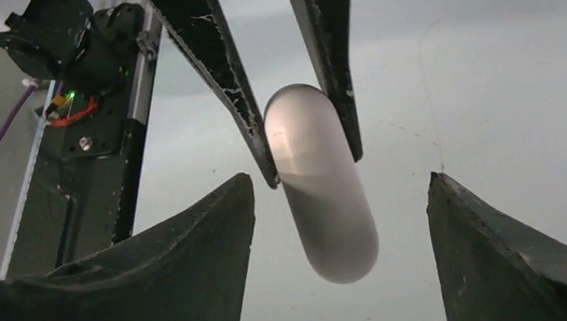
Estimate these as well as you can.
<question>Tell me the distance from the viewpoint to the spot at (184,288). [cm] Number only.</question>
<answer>8.6</answer>
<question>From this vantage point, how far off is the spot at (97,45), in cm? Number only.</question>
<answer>51.8</answer>
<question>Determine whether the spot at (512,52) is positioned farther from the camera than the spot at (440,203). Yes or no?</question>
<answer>yes</answer>
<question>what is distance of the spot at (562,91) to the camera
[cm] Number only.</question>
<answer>39.1</answer>
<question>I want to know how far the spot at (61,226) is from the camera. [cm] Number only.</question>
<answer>51.5</answer>
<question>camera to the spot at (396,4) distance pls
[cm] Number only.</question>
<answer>47.9</answer>
